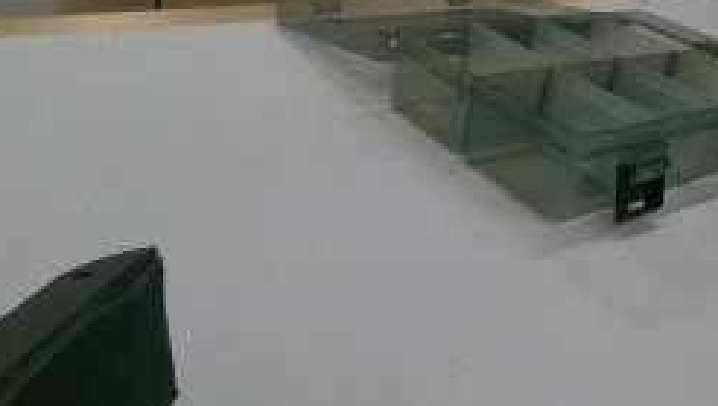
[request] Which is further off, pixel x=51, y=258 or pixel x=523, y=387?
[reply] pixel x=51, y=258
[request] How far into the scene is pixel x=229, y=375, counting from the camera, in metres?
[reply] 0.181
[request] Is the camera more than 0.8 metres away from pixel x=240, y=59?
[reply] no
[request] How far from the camera would you say pixel x=223, y=381 is, in metres?
[reply] 0.178
